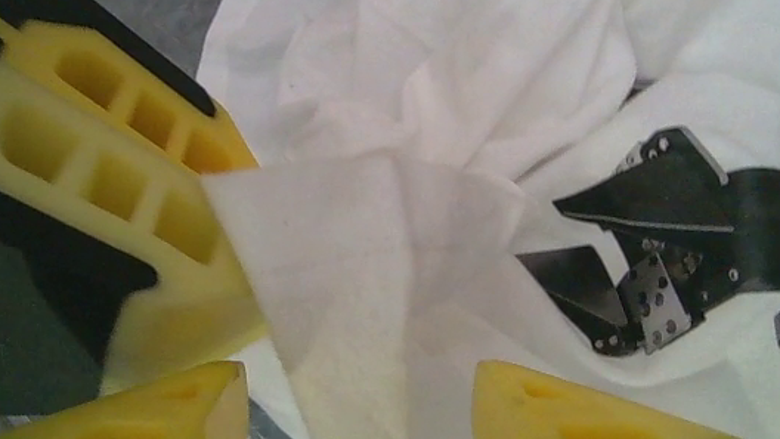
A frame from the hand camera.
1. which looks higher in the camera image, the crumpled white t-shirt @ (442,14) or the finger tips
The crumpled white t-shirt @ (442,14)
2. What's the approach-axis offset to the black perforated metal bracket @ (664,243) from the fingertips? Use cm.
~8.4cm
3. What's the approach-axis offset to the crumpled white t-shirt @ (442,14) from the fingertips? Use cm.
~17.6cm
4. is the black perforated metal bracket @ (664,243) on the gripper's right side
Yes
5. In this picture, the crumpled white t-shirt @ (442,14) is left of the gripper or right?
Right
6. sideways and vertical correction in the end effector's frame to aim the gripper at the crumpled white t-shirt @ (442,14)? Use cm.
Right: 3.4cm / up: 2.6cm
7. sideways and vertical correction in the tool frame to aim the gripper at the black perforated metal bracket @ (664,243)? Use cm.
Right: 9.6cm / down: 2.7cm
